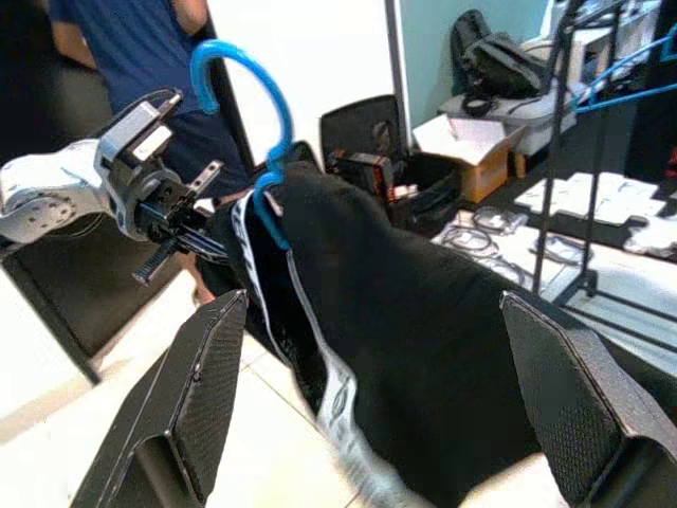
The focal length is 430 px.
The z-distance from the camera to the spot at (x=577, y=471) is 3.1 in.
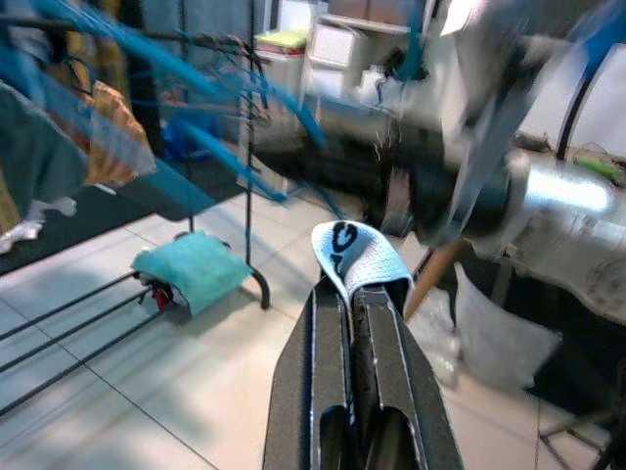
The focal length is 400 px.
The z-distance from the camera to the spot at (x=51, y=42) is 31.3 in.
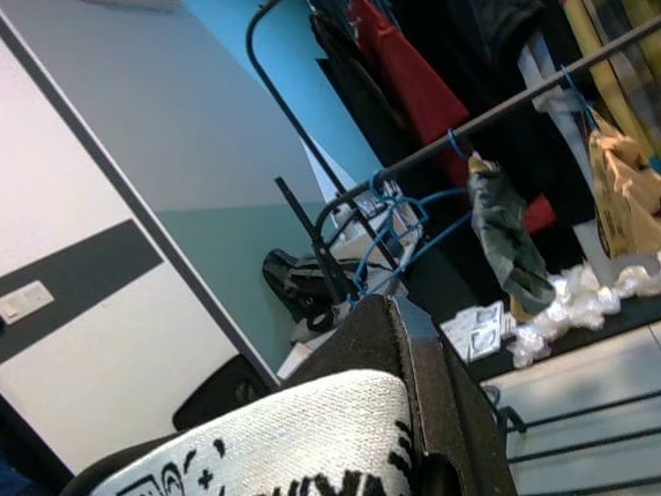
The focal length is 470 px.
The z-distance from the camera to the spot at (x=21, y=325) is 50.0 in.
